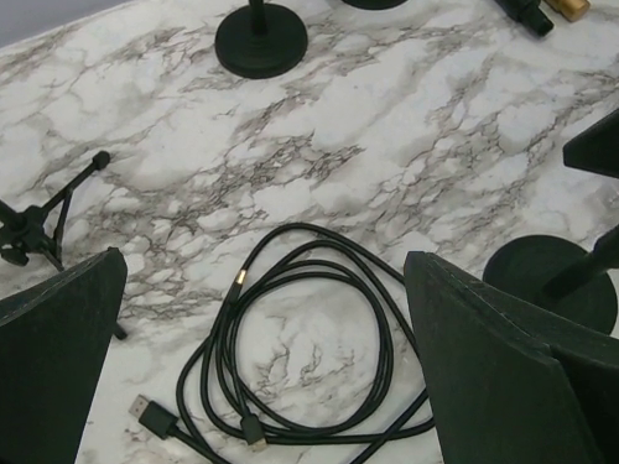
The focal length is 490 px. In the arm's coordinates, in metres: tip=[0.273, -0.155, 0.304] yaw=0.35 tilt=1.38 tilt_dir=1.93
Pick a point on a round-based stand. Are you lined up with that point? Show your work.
Round-based stand: at (250, 55)
Going straight down, the gripper lands at: (296, 395)
Error right in the picture ≈ -0.046 m
Error up in the picture ≈ 0.360 m
Picture right, in the arm's axes = (cos(yaw), sin(yaw)) = (cos(0.35), sin(0.35)) = (0.939, 0.343)
Picture up, in the arm's axes = (-sin(yaw), cos(yaw)) = (-0.343, 0.939)
Move = error right * picture right + error up * picture up = -0.046 * (0.939, 0.343) + 0.360 * (-0.343, 0.939) = (-0.167, 0.322) m
Target = tip + move = (0.273, -0.155) + (-0.167, 0.322) = (0.106, 0.167) m
Length of the move = sqrt((-0.167)^2 + 0.322^2) = 0.363 m
Lined up (within 0.02 m)? 0.363 >= 0.02, so no
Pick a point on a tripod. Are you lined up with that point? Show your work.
Tripod: at (21, 238)
Going straight down, the gripper lands at: (296, 395)
Error right in the picture ≈ -0.227 m
Error up in the picture ≈ 0.116 m
Picture right, in the arm's axes = (cos(yaw), sin(yaw)) = (cos(0.35), sin(0.35)) = (0.939, 0.343)
Picture up, in the arm's axes = (-sin(yaw), cos(yaw)) = (-0.343, 0.939)
Move = error right * picture right + error up * picture up = -0.227 * (0.939, 0.343) + 0.116 * (-0.343, 0.939) = (-0.253, 0.031) m
Target = tip + move = (0.273, -0.155) + (-0.253, 0.031) = (0.020, -0.124) m
Length of the move = sqrt((-0.253)^2 + 0.031^2) = 0.255 m
Lined up (within 0.02 m)? 0.255 >= 0.02, so no
